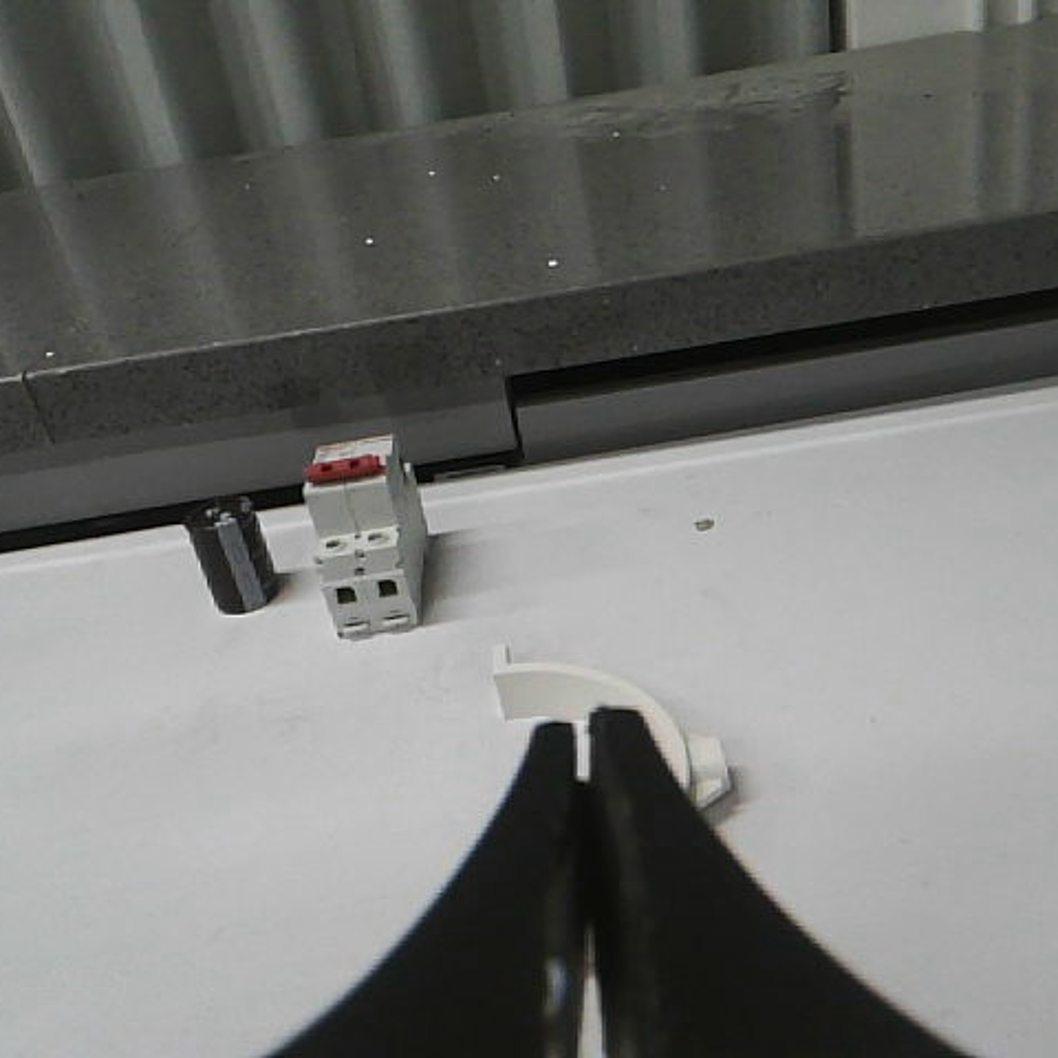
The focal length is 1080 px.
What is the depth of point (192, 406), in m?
0.547
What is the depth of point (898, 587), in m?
0.437
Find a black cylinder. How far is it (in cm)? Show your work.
Position in the image: (223, 527)
Opposite edges: (213, 501), (255, 608)
Span in the image = sqrt((255 - 213)^2 + (608 - 501)^2) = 115 px
True span: about 5.2 cm
Distance from the camera = focal length * true span / span in the image = 1080 * 5.2 / 115 = 48.8 cm
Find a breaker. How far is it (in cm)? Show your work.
Position in the image: (360, 490)
Opposite edges: (353, 440), (384, 630)
Span in the image = sqrt((384 - 353)^2 + (630 - 440)^2) = 193 px
True span: about 8.2 cm
Distance from the camera = focal length * true span / span in the image = 1080 * 8.2 / 193 = 45.9 cm
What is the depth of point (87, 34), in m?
0.997
